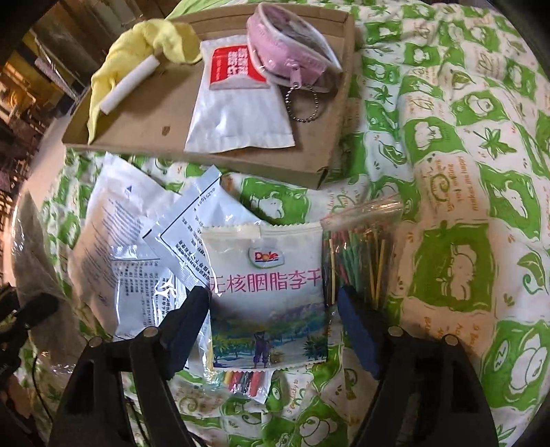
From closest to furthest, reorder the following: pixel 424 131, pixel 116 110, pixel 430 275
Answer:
1. pixel 430 275
2. pixel 424 131
3. pixel 116 110

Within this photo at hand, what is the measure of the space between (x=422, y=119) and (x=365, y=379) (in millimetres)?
155

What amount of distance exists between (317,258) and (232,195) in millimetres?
67

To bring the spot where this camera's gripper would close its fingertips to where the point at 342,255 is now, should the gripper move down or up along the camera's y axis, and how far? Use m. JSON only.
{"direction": "up", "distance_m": 0.023}

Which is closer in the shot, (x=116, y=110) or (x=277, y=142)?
(x=277, y=142)

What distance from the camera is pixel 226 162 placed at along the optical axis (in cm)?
12.6

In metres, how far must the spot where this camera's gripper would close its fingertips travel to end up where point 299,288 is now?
0.022

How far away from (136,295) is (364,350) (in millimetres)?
144

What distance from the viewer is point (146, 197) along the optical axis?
0.148 meters

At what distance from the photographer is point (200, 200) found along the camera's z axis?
131 mm

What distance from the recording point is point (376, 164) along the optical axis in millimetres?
130

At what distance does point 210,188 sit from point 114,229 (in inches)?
3.77

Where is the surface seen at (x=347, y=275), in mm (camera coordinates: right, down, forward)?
(40, 24, 110)

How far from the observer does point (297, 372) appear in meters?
0.118

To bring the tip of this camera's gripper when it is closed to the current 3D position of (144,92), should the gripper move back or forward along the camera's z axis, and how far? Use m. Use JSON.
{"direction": "forward", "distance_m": 0.039}

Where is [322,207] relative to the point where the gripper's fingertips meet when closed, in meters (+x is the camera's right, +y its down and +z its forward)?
(0.030, -0.052, 0.004)

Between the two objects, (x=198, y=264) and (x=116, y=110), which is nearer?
(x=198, y=264)

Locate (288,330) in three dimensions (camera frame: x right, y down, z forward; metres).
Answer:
(0.009, 0.055, 0.109)

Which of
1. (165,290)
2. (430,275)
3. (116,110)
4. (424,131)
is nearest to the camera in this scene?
(430,275)

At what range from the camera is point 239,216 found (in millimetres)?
126

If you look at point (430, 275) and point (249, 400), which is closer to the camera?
point (430, 275)

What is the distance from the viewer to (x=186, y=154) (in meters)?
0.129

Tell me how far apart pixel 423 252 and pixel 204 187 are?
13.2cm

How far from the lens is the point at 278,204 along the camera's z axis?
0.445 ft

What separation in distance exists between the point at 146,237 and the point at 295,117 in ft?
0.460

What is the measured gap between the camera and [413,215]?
9.7 cm

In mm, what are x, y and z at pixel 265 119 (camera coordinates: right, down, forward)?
(-5, -76, 130)
